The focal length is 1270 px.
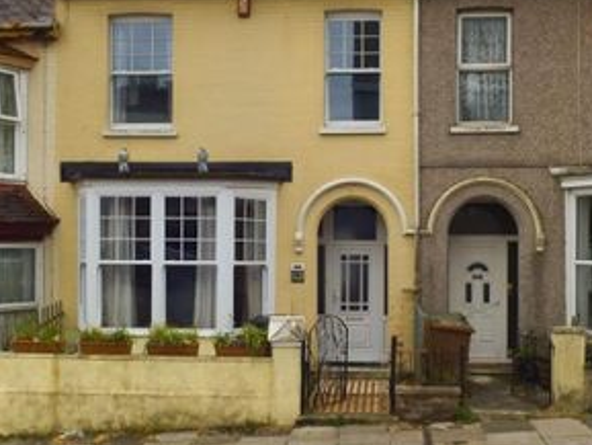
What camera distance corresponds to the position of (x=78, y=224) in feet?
65.9

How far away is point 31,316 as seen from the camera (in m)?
20.2

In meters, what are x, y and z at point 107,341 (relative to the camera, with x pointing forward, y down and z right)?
(16.83, 1.58, -2.51)

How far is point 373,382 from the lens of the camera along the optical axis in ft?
62.9

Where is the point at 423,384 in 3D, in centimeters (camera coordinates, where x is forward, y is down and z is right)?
(1691, 212, 166)

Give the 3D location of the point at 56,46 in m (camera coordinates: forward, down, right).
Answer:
(20.53, -2.89, -3.92)

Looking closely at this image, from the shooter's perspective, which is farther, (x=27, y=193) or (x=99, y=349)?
(x=27, y=193)

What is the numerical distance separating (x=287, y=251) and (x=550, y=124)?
4.52 metres

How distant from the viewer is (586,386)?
54.5 feet

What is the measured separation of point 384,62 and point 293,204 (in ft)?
8.72

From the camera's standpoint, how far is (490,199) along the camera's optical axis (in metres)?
20.3

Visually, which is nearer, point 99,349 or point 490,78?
point 99,349

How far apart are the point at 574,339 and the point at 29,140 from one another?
9.34 m

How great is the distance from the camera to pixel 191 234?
1980 cm

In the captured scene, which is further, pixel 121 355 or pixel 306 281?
pixel 306 281

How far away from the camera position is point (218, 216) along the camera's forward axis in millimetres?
19655

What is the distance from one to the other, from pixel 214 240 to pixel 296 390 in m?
4.05

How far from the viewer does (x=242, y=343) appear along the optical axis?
16656 mm

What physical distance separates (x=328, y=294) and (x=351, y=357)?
1093mm

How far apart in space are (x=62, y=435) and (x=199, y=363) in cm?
205

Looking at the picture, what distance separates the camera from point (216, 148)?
20457 millimetres
